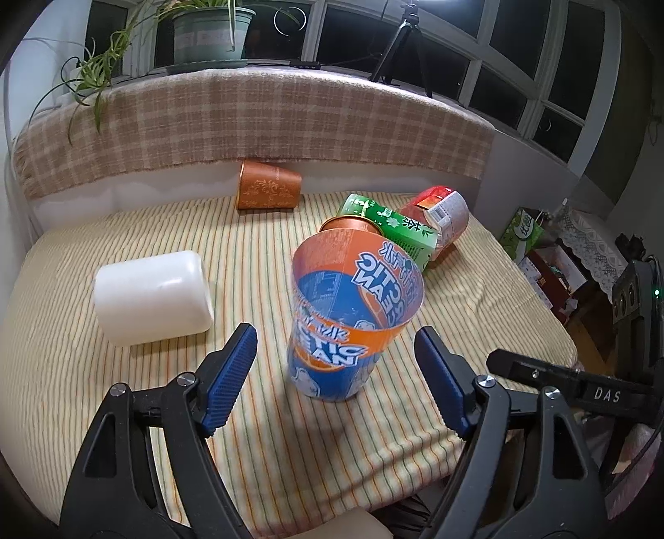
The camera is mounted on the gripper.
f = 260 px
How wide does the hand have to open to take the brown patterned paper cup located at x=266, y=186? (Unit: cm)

5.8 centimetres

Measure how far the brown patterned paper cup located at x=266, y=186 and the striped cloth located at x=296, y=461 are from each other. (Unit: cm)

30.1 centimetres

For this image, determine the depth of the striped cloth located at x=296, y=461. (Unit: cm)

14.3 centimetres

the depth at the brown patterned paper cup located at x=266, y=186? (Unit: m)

0.312 metres

